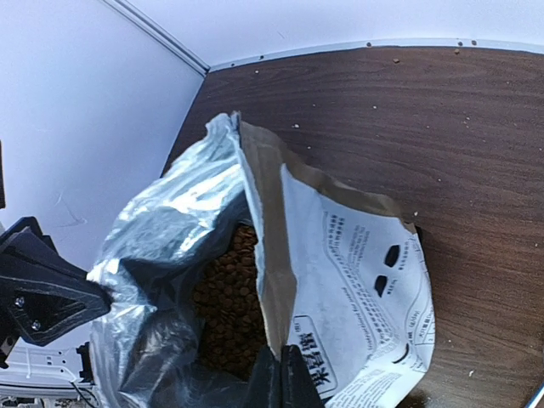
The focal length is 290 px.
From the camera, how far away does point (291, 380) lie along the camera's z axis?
6.8cm

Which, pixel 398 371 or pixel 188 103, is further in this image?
pixel 188 103

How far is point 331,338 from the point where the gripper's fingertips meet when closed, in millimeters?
48

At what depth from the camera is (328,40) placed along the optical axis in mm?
517

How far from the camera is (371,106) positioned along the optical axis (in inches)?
16.26

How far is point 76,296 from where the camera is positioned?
12.9cm

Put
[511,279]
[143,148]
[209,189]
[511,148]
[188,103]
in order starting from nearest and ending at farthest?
[209,189] < [511,279] < [511,148] < [143,148] < [188,103]

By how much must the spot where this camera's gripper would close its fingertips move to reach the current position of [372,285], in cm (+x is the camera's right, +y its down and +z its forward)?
(5.6, -0.5, 6.9)

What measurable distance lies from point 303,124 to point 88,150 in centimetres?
49.1

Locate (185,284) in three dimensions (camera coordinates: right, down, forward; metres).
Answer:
(-0.079, 0.072, 0.236)

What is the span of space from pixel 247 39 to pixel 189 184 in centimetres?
59.4

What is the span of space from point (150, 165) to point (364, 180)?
22.04 inches

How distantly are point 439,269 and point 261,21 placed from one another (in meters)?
0.555

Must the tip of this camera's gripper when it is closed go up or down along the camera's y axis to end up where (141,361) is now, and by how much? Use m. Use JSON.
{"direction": "down", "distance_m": 0.048}

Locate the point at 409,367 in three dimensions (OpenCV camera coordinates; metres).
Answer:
(0.097, 0.121, 0.171)

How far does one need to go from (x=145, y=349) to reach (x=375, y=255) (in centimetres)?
16.0

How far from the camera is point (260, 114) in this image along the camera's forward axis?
21.53 inches

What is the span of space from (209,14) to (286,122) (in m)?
0.325

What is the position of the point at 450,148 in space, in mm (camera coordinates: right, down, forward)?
(229, -70, 327)

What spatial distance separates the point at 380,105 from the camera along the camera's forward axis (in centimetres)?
40.6

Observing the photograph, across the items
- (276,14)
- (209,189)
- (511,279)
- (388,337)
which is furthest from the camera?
(276,14)

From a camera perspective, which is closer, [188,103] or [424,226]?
[424,226]

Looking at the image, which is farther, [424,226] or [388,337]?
[424,226]

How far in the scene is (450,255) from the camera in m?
0.291

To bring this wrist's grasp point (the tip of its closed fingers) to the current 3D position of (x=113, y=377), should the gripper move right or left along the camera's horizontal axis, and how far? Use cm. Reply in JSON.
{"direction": "left", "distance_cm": 9.6}

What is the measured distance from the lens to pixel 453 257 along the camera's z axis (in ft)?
0.945

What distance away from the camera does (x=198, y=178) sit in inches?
5.08
